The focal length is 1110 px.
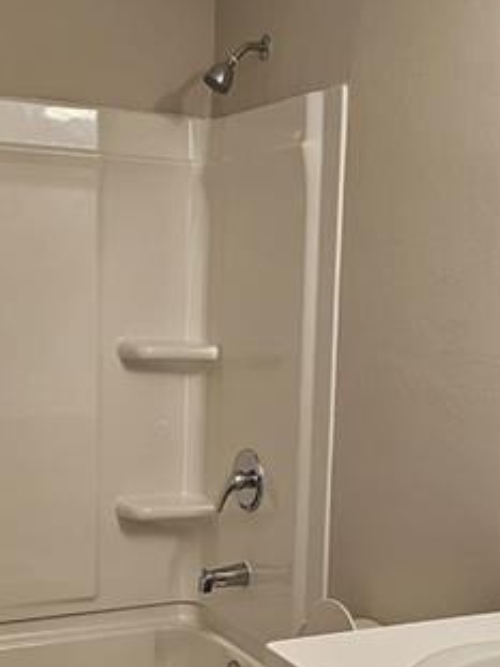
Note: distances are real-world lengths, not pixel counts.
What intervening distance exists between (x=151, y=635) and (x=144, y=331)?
908 mm

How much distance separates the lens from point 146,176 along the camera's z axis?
10.7 ft

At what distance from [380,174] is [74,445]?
125 centimetres

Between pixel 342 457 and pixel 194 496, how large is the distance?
0.81 metres

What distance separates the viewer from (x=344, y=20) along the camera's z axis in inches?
106

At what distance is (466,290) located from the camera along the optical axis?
222 centimetres

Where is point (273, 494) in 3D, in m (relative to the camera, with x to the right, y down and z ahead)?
(0.06, 0.43, 2.90)

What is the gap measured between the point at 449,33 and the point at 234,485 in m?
1.33

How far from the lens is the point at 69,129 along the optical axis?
312 cm

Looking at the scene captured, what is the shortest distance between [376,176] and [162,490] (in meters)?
1.26

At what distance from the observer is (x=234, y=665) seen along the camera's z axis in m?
2.96

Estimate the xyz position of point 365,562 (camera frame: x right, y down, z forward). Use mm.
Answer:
(272, 539, 2550)

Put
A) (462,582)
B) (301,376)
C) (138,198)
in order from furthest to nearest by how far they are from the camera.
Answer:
(138,198), (301,376), (462,582)

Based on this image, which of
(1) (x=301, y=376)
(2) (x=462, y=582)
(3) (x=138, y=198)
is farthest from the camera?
(3) (x=138, y=198)

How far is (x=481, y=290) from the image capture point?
2179mm

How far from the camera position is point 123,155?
10.6 feet

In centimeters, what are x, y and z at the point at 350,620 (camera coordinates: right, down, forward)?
(21, 61, 229)

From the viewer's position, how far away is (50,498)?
3.15 m

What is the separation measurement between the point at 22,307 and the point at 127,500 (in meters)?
0.64

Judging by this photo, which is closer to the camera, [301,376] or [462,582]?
[462,582]

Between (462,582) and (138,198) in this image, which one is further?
(138,198)

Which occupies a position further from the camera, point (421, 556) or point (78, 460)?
point (78, 460)

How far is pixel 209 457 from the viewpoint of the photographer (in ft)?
10.9
